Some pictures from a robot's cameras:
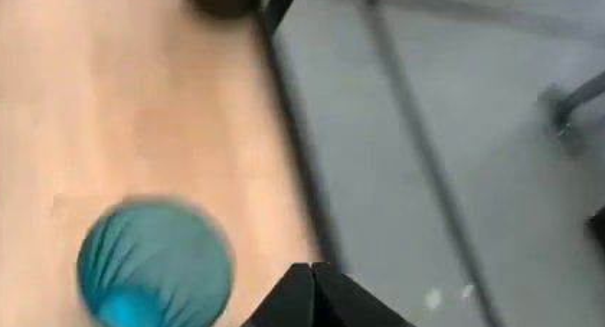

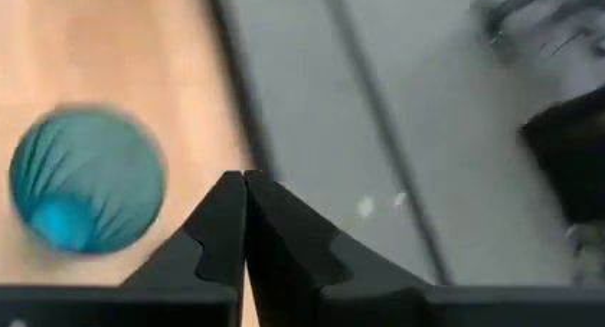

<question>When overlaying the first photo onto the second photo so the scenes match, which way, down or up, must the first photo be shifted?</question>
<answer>up</answer>
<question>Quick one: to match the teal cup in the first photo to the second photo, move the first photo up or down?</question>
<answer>up</answer>
